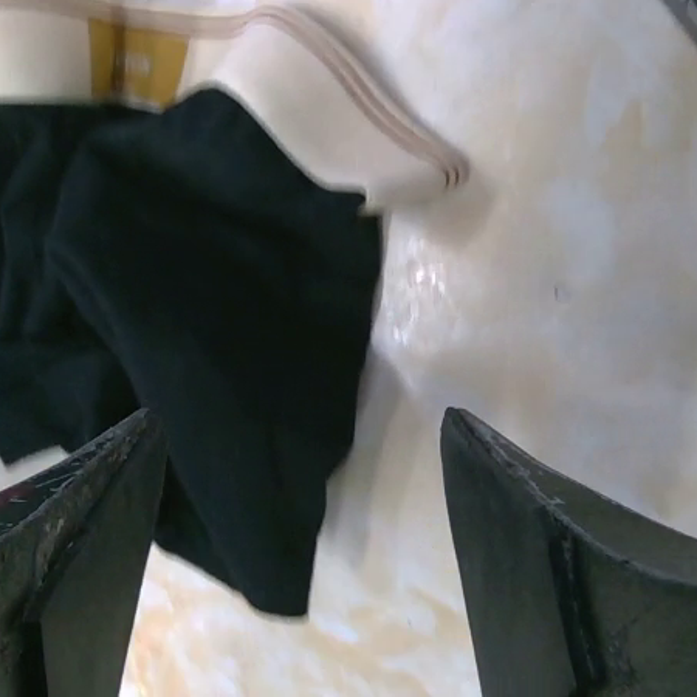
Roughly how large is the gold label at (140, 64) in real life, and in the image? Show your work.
Real span ≈ 2.9 cm
Edge pixels: (92, 58), (182, 70)
Apparent span = √((182 - 92)² + (70 - 58)²) = 91 px
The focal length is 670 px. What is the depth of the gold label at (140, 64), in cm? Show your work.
Distance from the camera = focal length · real span / apparent span = 670 · 2.9 / 91 = 21.4 cm
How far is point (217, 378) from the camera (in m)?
0.171
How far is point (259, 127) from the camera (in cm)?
16.6
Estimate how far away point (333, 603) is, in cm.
20.5
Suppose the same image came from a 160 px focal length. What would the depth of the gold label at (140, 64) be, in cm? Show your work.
Distance from the camera = focal length · real span / apparent span = 160 · 2.9 / 91 = 5.1 cm
